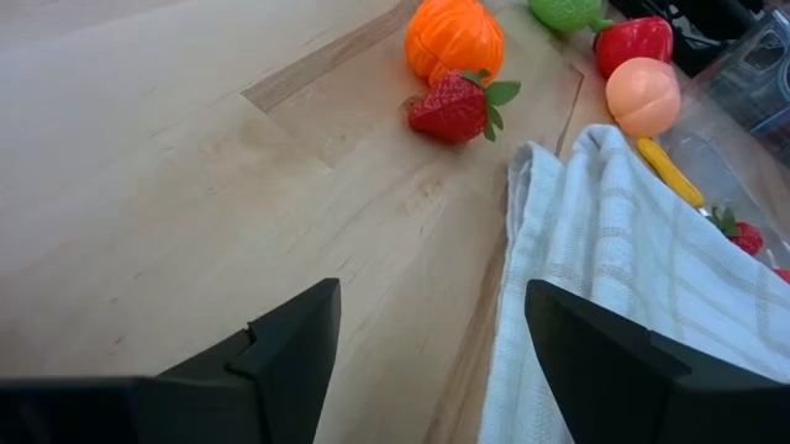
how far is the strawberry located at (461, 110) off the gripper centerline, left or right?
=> 0.017 meters right.
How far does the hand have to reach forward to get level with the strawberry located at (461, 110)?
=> 0.085 meters.
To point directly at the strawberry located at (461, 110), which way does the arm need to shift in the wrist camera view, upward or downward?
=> Up.
